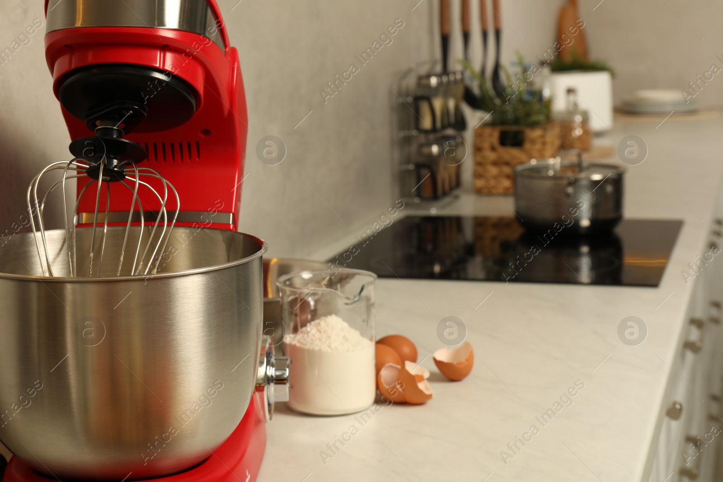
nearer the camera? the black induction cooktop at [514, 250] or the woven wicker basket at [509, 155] The nearer one is the black induction cooktop.
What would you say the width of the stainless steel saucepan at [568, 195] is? Around 0.19 m across.
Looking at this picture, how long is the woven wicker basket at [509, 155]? 0.21 m.
